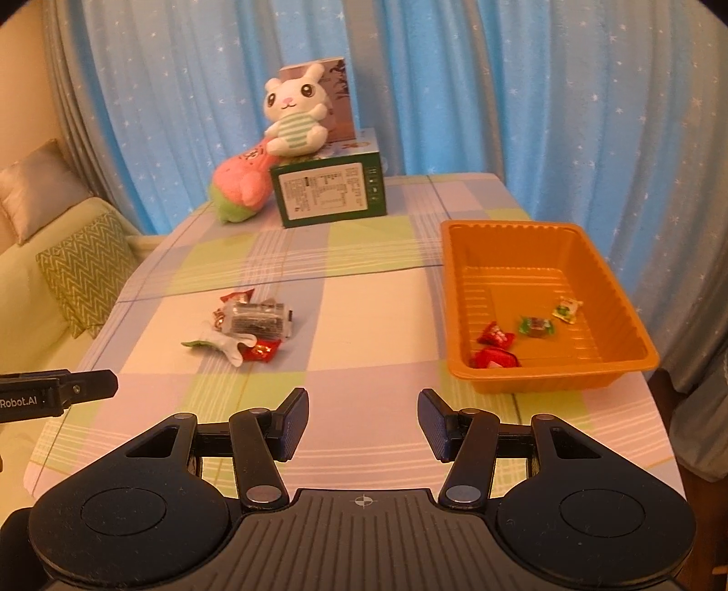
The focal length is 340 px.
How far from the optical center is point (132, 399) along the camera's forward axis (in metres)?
0.37

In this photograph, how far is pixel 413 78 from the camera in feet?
2.34

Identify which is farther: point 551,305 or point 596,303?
point 551,305

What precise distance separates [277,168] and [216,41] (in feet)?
2.00

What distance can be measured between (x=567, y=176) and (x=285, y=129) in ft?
2.32

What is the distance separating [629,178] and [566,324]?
0.69 m

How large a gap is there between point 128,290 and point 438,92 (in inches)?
34.68

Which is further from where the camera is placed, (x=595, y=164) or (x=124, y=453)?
(x=595, y=164)

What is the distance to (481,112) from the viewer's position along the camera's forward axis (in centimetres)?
68.7

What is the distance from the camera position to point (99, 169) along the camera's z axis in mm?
1116

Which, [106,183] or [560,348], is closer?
[560,348]

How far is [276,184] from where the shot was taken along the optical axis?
592 millimetres

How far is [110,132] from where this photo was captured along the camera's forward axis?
102.6cm

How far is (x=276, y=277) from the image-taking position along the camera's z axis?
0.53 meters

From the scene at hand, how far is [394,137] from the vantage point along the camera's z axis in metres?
0.77

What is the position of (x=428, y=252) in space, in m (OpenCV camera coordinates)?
(0.102, -0.098, 0.522)

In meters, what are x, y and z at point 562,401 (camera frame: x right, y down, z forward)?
(0.204, 0.089, 0.299)

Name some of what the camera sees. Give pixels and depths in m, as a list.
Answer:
- orange tray [546, 387]: 0.296 m
